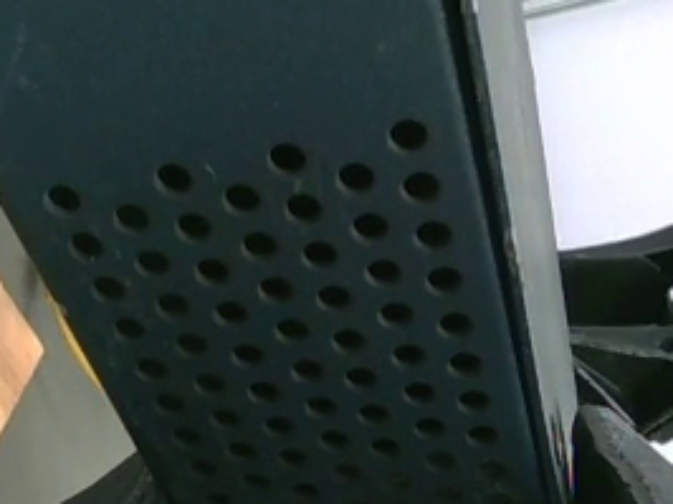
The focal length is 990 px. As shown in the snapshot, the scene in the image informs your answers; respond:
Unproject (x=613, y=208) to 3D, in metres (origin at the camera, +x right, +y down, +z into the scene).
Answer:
(0.266, -0.041, 0.936)

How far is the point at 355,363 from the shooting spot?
0.315 feet

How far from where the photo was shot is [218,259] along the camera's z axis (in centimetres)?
9.0

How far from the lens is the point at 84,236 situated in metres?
0.09

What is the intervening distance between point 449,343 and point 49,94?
0.137 ft

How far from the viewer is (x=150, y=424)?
0.10 metres

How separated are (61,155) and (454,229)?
34mm

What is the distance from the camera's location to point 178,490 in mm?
111

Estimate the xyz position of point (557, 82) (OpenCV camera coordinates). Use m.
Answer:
(0.217, -0.164, 0.963)

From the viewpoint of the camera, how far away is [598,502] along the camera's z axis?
0.386 ft

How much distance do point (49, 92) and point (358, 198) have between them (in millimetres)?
27

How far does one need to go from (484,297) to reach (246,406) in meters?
0.03

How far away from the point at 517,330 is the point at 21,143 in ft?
0.15

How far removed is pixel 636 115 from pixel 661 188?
75 mm

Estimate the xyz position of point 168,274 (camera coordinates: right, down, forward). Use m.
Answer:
(-0.015, 0.002, 0.092)

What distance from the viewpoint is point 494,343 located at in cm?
9.3

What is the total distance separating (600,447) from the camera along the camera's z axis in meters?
0.12

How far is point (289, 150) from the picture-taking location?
8.3 centimetres
